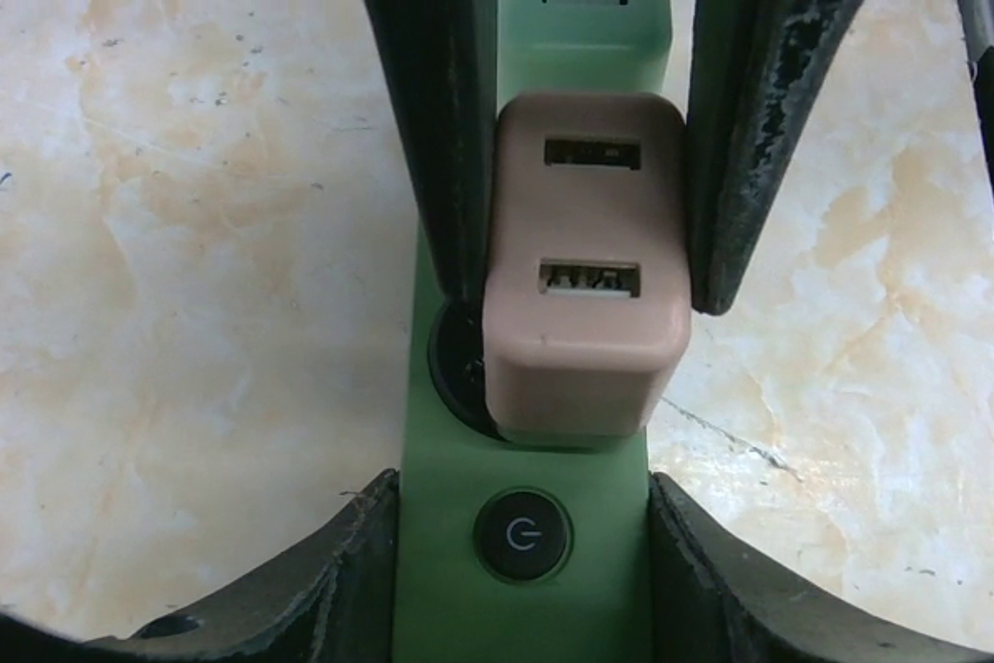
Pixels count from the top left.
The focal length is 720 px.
The gap from the gripper tips to the green power strip is around four centimetres.
The power button sits twelve centimetres from the camera.
